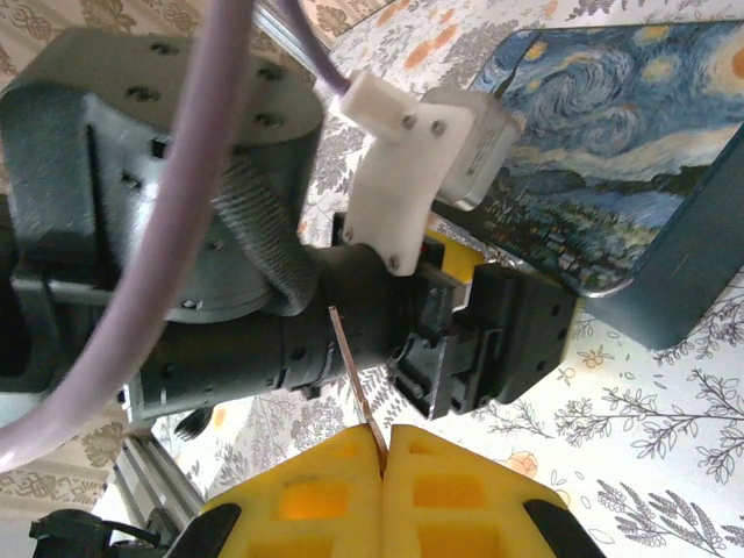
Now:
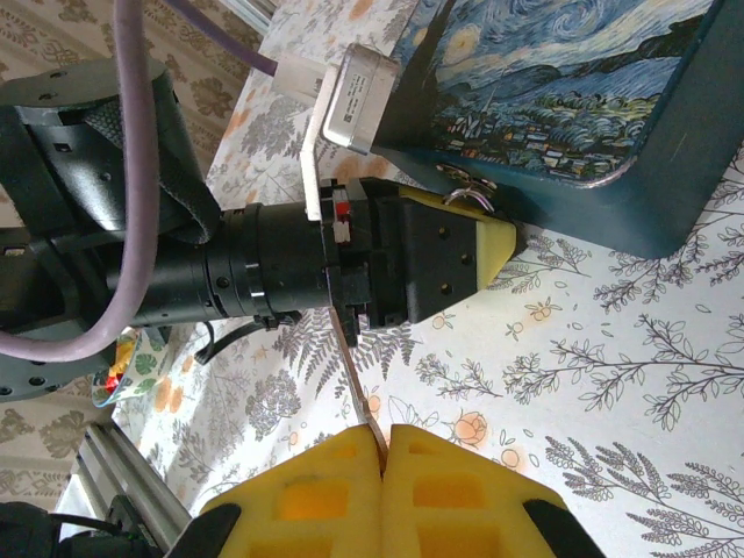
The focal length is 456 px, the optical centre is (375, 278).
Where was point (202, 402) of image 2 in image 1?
[246, 423]
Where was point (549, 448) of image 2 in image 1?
[601, 491]
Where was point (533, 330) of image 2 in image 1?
[585, 376]
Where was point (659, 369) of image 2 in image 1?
[712, 422]
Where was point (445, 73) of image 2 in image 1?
hidden
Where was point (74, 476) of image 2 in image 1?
[111, 485]
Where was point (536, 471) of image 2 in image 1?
[587, 512]
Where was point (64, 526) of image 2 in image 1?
[113, 533]
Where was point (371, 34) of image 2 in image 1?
[425, 84]
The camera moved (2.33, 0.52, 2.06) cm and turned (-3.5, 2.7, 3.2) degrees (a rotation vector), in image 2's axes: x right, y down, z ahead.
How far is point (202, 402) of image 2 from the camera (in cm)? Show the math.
In image 1: (246, 423)
Lens distortion: small
Without the rotation = (246, 423) rotated by (3.5, -2.7, -3.2) degrees = (233, 402)
Parallax in x = 233 - 202 = 31 px
Pixels from centre = 233 - 375 = -142 px
Depth = (focal length * move right - pixels from centre * move ahead) / parallax = (456 * 2.33 - (-142) * 2.06) / 31 = (1062.48 - (-292.52)) / 31 = 1355 / 31 = 43.7 cm
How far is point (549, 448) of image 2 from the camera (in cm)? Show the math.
In image 1: (601, 491)
Lens distortion: small
Without the rotation = (601, 491) rotated by (3.5, -2.7, -3.2) degrees = (580, 442)
Parallax in x = 580 - 549 = 31 px
Pixels from centre = 580 - 375 = 205 px
Depth = (focal length * move right - pixels from centre * move ahead) / parallax = (456 * 2.33 - 205 * 2.06) / 31 = (1062.48 - 422.3) / 31 = 640.18 / 31 = 20.7 cm
